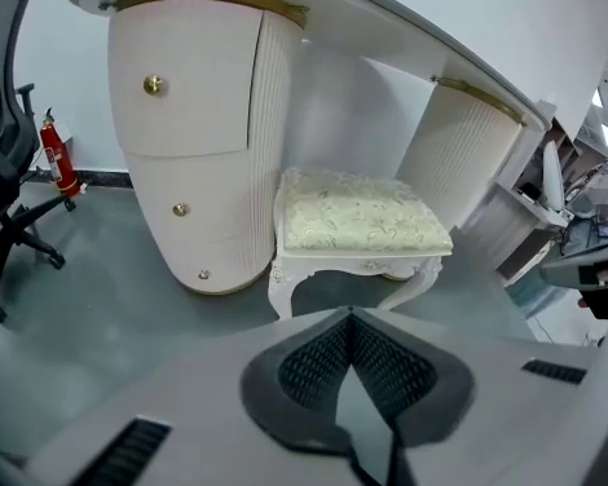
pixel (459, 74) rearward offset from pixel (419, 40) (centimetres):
5
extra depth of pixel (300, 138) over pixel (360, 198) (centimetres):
39
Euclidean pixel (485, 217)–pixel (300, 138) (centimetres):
127
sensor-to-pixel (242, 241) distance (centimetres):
47
